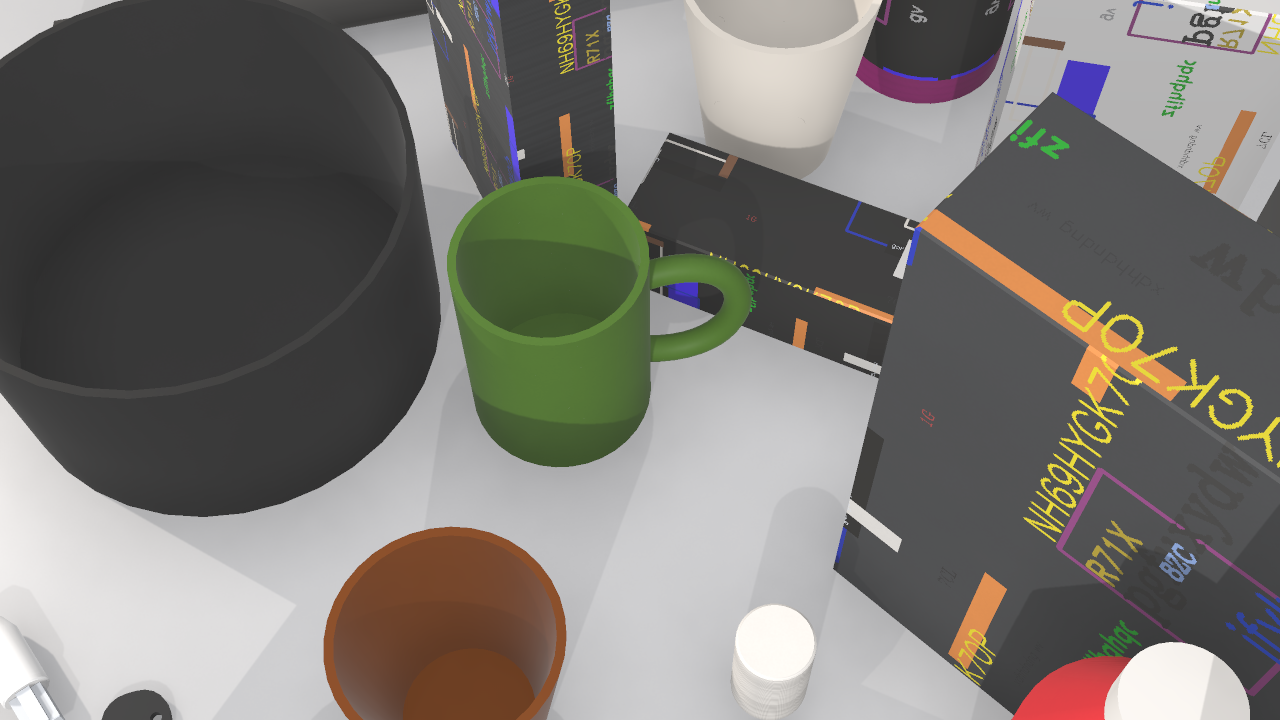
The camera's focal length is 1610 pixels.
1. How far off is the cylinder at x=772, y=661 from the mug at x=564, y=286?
6.7 in
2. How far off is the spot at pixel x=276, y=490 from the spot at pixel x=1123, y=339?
12.7 in
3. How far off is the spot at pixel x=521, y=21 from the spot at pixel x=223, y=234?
8.0 in
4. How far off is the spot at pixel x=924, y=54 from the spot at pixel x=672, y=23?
4.5 in
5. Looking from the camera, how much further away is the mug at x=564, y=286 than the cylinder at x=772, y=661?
3.7 in
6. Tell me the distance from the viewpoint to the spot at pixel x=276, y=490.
22.8 in
